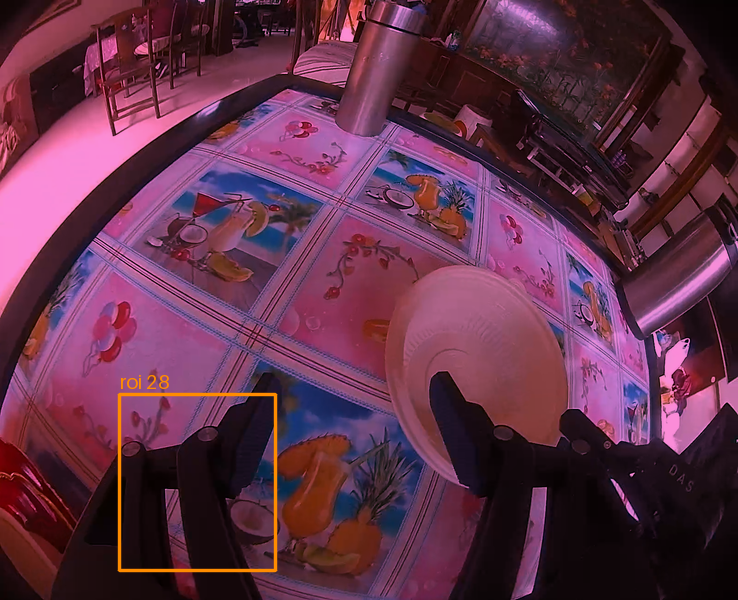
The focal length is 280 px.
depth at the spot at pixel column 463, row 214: 28.8 centimeters.
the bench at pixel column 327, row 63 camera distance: 85.5 centimeters.
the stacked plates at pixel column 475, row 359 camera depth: 20.2 centimeters.
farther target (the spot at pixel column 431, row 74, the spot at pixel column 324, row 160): The spot at pixel column 431, row 74.
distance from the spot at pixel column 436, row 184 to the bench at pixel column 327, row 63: 102.5 centimeters.
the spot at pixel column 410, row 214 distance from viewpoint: 26.4 centimeters.
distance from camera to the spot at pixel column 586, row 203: 147.1 centimeters.
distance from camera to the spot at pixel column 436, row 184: 30.3 centimeters.
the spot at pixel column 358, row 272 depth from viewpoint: 21.5 centimeters.
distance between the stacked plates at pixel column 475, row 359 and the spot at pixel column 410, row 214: 14.8 centimeters.
